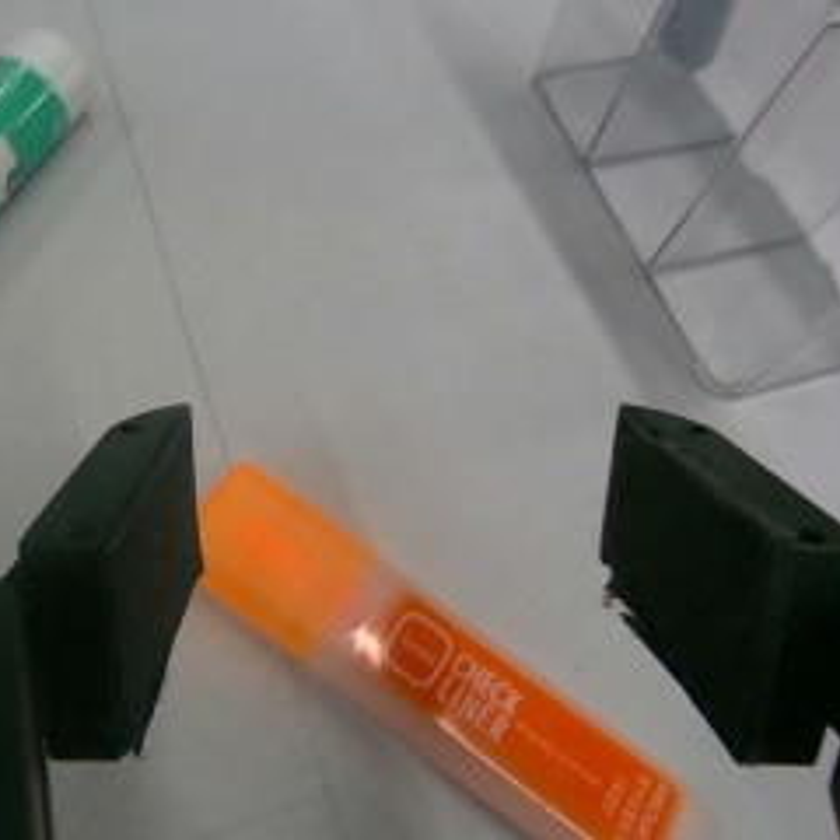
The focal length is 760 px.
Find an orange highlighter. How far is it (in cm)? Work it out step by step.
Position in the image: (533, 757)
Edge pixels: (392, 728), (468, 627)
Size in pixels = √((468 − 392)² + (728 − 627)²) = 126 px
Real size ≈ 2.5 cm
Depth = focal length × real size / size in pixels = 760 × 2.5 / 126 = 15.1 cm
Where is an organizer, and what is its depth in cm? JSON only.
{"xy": [824, 141], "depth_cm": 14.9}
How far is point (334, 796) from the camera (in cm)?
15.2
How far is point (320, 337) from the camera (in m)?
0.199
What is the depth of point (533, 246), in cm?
21.8
